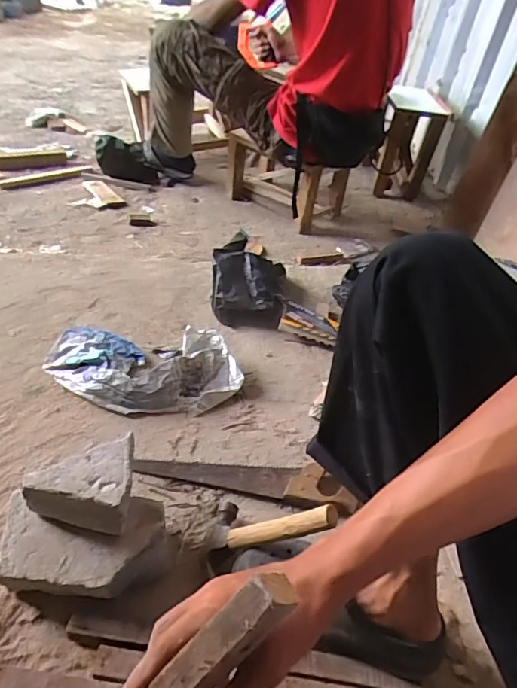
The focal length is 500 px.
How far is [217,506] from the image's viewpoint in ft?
2.513

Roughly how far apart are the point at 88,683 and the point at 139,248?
3.358ft

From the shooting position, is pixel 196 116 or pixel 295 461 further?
pixel 196 116

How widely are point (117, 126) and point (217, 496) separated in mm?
1648

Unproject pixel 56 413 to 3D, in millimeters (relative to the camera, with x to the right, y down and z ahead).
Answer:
(-356, 123, 870)

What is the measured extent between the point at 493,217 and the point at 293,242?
549 mm

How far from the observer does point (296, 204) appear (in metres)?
1.487

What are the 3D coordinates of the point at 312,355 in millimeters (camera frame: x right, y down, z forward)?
(114, 25, 1044)

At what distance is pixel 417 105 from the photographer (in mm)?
1882

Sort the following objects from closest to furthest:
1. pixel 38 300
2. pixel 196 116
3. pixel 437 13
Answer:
pixel 38 300
pixel 196 116
pixel 437 13

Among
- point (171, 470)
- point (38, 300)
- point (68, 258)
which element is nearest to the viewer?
point (171, 470)

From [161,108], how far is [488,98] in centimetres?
115.2

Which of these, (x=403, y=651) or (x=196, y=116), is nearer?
(x=403, y=651)

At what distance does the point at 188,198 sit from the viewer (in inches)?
63.01

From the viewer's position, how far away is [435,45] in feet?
6.958

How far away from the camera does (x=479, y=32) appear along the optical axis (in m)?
1.772

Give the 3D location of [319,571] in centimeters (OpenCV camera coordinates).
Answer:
(4.3, 15.8, 34.3)

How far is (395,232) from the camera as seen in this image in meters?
1.615

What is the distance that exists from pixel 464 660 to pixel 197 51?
131.5cm

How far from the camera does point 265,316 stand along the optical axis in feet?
3.581

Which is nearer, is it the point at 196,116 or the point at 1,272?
the point at 1,272

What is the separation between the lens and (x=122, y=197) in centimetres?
156.3

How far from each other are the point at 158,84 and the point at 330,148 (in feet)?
1.601
